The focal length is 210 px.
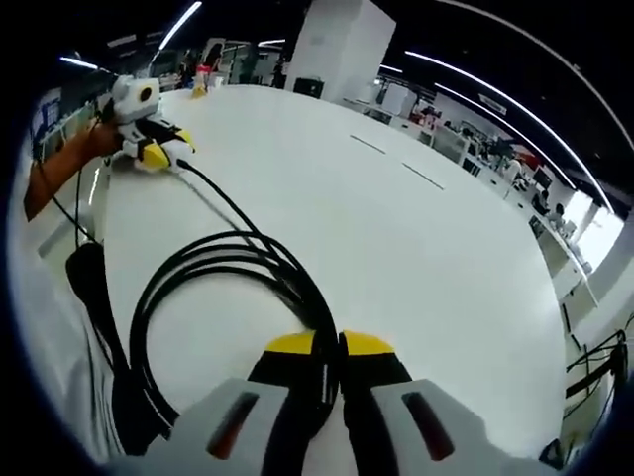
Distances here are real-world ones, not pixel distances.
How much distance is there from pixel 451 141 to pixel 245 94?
1899mm

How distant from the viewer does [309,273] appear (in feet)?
0.559

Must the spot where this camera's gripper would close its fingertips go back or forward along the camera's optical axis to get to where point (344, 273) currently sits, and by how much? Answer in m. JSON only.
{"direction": "forward", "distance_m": 0.052}

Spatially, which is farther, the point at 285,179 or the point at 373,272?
the point at 285,179

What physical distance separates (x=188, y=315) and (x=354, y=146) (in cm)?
48.2

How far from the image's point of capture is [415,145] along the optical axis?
79.3 centimetres

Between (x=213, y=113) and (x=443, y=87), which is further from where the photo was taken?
(x=443, y=87)

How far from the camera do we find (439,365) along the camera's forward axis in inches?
5.22

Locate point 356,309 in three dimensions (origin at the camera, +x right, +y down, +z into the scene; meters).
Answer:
(0.022, 0.052, 0.156)

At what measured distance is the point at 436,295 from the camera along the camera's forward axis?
189 millimetres

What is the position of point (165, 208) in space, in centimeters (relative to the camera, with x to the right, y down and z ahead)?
(-17.4, -3.7, 17.3)

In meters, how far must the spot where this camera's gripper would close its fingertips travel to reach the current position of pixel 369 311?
0.037

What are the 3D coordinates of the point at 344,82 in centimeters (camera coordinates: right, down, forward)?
(24.0, -239.0, 245.1)

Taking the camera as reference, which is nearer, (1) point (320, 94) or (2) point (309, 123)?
(2) point (309, 123)

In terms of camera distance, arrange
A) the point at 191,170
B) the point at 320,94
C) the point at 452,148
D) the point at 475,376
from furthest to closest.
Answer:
1. the point at 320,94
2. the point at 452,148
3. the point at 191,170
4. the point at 475,376

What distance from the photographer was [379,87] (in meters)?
2.247

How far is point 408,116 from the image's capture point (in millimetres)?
2240

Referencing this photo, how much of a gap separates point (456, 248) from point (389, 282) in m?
0.153

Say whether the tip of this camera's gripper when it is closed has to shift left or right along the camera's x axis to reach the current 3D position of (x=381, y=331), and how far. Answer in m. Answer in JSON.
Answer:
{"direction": "right", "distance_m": 0.030}

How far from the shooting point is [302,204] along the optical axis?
23.6 centimetres

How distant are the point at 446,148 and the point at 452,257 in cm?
208.5

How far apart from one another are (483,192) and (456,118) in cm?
617.6

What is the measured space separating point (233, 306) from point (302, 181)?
0.637ft

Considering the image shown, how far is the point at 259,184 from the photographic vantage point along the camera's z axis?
24.4 centimetres

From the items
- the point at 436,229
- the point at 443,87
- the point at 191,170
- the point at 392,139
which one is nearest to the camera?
the point at 191,170

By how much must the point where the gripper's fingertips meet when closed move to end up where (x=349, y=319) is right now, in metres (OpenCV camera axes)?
(0.004, 0.002, 0.021)

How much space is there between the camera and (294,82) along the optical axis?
2.657m
